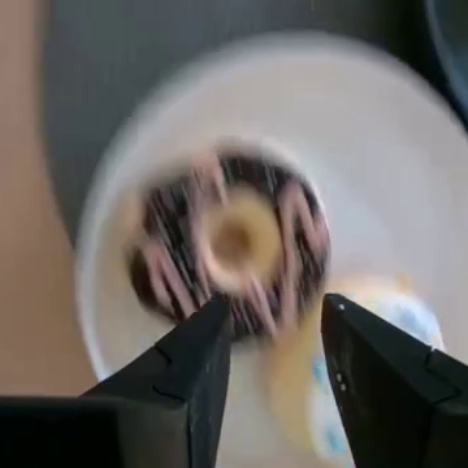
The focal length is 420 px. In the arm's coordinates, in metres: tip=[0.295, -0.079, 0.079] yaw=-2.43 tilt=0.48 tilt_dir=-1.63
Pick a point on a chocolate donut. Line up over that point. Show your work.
Chocolate donut: at (228, 247)
Where the gripper would land: (186, 279)
Error right in the image ≈ 0.007 m
Error up in the image ≈ 0.015 m
Image right, in the arm's axes = (cos(yaw), sin(yaw)) = (cos(-2.43), sin(-2.43)) = (-0.757, -0.653)
Image up, in the arm's axes = (-sin(yaw), cos(yaw)) = (0.653, -0.757)
Move = error right × image right + error up × image up = 0.007 × (-0.757, -0.653) + 0.015 × (0.653, -0.757) = (0.004, -0.016) m
New position = tip + move = (0.295, -0.079) + (0.004, -0.016) = (0.299, -0.095) m
Distance to move = √(0.004² + (-0.016)²) = 0.016 m
Lined up to begin with (within 0.02 m)? 0.016 < 0.02, so yes
